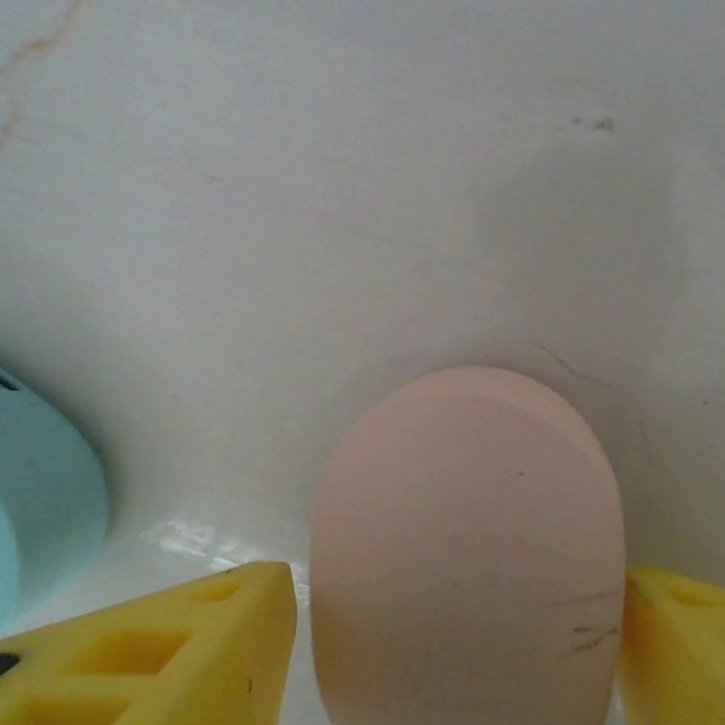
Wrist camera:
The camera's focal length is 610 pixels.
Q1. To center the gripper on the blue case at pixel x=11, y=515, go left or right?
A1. left

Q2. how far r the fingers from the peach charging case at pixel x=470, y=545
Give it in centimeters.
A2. 2.5 centimeters

